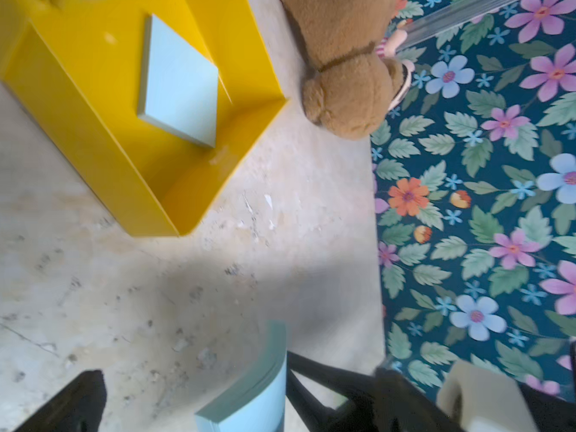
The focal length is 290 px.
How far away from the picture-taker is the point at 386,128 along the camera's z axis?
0.822 metres

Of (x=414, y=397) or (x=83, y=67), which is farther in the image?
(x=83, y=67)

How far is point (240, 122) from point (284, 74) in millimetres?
176

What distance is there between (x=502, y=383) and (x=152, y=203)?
17.7cm

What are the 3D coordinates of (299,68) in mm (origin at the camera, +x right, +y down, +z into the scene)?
(14, -218, 467)

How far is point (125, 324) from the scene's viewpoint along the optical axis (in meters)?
0.188

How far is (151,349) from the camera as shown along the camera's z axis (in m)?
0.203

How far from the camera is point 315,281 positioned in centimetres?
44.7

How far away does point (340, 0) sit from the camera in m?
0.394

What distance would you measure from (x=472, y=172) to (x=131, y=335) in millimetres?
763

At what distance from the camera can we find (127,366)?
18.6 centimetres

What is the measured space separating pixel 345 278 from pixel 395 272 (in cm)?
30.5

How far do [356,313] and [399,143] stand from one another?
44.5 cm

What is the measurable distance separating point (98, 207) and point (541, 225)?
79.0 cm

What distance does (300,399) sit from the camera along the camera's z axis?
0.651ft

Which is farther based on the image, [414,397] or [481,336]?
[481,336]

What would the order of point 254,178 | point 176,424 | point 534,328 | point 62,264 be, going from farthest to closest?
point 534,328
point 254,178
point 176,424
point 62,264

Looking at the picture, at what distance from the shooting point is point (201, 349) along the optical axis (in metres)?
0.245

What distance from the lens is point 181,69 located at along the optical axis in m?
0.239

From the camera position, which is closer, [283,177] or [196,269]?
[196,269]

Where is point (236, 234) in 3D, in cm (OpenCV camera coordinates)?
(-5.7, 1.9, 30.0)

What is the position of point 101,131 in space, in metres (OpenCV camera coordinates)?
(-0.094, -0.040, 0.133)

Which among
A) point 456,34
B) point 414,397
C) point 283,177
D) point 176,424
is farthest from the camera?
point 456,34
